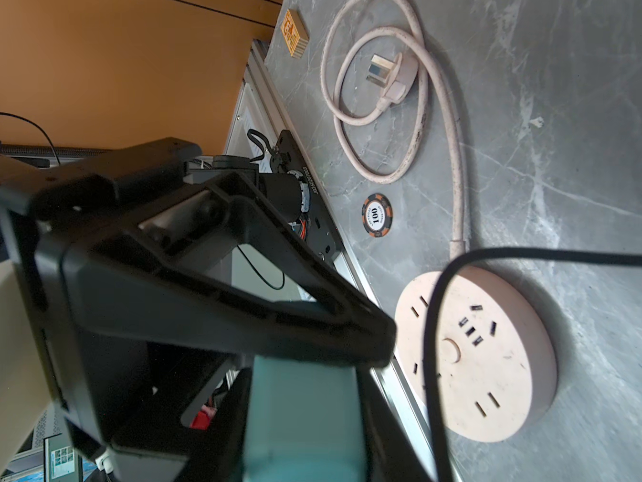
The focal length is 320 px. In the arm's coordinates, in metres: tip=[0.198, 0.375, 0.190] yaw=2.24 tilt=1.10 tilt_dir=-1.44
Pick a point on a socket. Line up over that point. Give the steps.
Socket: at (495, 361)
Spot straight below the gripper: (568, 300)
Error right in the picture ≈ -0.026 m
Error up in the picture ≈ -0.037 m
Picture right, in the arm's axes = (cos(yaw), sin(yaw)) = (cos(2.24), sin(2.24)) = (-0.620, 0.784)
Picture up, in the arm's axes = (-sin(yaw), cos(yaw)) = (-0.784, -0.620)
Move = error right × picture right + error up × picture up = -0.026 × (-0.620, 0.784) + (-0.037) × (-0.784, -0.620) = (0.045, 0.003) m
Goal = tip + move = (0.198, 0.375) + (0.045, 0.003) = (0.243, 0.378) m
Distance to move = √(0.045² + 0.003²) = 0.045 m
Lined up already (within 0.02 m)? 0.045 ≥ 0.02, so no
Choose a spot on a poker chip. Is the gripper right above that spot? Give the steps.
Poker chip: at (377, 208)
Spot straight below the gripper: (568, 300)
Error right in the picture ≈ -0.151 m
Error up in the picture ≈ 0.047 m
Picture right, in the arm's axes = (cos(yaw), sin(yaw)) = (cos(2.24), sin(2.24)) = (-0.620, 0.784)
Picture up, in the arm's axes = (-sin(yaw), cos(yaw)) = (-0.784, -0.620)
Move = error right × picture right + error up × picture up = -0.151 × (-0.620, 0.784) + 0.047 × (-0.784, -0.620) = (0.057, -0.148) m
Goal = tip + move = (0.198, 0.375) + (0.057, -0.148) = (0.255, 0.227) m
Distance to move = √(0.057² + (-0.148)²) = 0.159 m
Lined up (within 0.02 m)? 0.159 ≥ 0.02, so no
